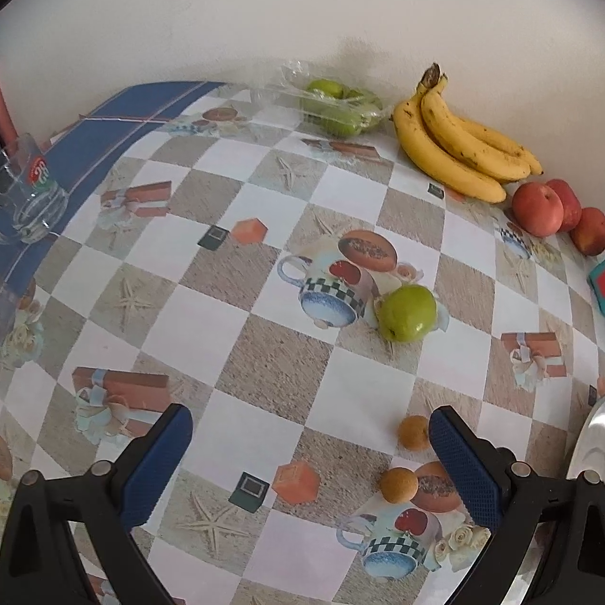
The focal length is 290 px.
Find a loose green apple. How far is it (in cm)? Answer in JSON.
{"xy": [407, 312], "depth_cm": 18.9}
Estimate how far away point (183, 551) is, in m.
0.141
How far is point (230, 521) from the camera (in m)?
0.155
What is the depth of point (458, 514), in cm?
16.5
